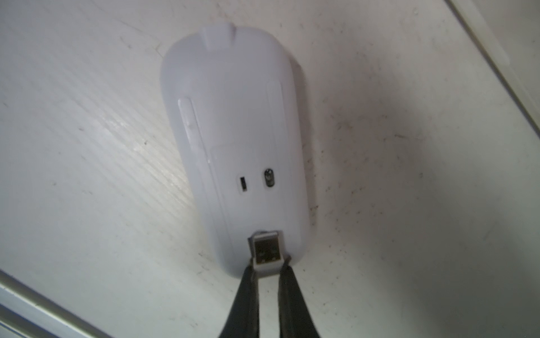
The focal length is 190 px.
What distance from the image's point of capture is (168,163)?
9.8cm

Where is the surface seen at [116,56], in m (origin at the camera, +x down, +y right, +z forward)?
(-0.047, -0.069, 0.085)

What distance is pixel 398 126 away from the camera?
4.69 inches

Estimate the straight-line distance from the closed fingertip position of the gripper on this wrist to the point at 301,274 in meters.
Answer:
0.040

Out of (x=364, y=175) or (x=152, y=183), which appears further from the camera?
(x=364, y=175)

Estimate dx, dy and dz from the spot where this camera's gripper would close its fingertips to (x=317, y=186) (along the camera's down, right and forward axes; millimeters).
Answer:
(-40, 28, 21)

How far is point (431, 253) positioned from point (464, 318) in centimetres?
8.3

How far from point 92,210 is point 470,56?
0.234 metres

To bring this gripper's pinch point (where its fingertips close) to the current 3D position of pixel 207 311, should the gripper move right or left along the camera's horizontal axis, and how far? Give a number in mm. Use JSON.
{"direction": "left", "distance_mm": 40}

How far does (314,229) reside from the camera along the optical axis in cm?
12.2

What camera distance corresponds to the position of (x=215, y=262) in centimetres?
11.3

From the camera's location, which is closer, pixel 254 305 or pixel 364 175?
pixel 254 305

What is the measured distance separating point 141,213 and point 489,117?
22.9 cm

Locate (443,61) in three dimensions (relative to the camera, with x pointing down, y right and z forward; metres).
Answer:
(-0.061, 0.107, 0.117)

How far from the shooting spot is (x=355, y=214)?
12.6 centimetres

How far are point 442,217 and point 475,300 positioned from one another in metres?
0.094

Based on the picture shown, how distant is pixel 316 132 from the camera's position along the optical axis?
11.0 centimetres

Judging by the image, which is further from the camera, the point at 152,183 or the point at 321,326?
the point at 321,326

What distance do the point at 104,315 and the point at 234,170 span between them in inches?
4.43

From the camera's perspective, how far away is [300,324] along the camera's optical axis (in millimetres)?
61

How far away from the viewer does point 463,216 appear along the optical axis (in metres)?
0.144

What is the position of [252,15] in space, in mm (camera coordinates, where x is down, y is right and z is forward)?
(-69, -9, 92)

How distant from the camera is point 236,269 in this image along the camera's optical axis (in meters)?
0.094

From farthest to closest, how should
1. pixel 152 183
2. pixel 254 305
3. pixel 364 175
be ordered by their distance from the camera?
pixel 364 175 > pixel 152 183 > pixel 254 305

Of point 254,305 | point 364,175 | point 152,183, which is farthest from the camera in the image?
point 364,175

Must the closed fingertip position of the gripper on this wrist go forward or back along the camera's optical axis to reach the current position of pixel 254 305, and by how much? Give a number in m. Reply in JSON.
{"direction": "back", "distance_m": 0.023}
